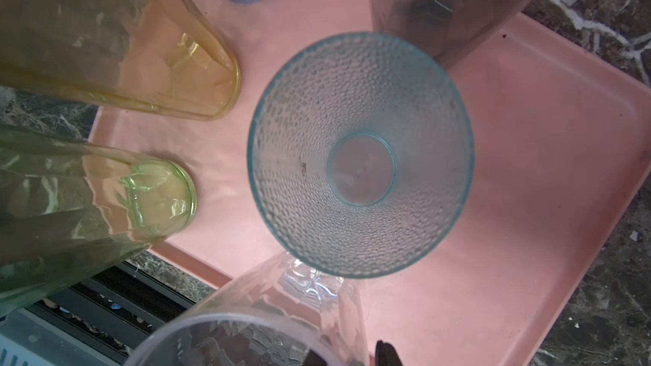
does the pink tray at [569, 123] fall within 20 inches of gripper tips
Yep
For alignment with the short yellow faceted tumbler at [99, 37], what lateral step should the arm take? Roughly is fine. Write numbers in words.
Left three inches
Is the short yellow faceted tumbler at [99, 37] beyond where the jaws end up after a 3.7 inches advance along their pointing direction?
Nope
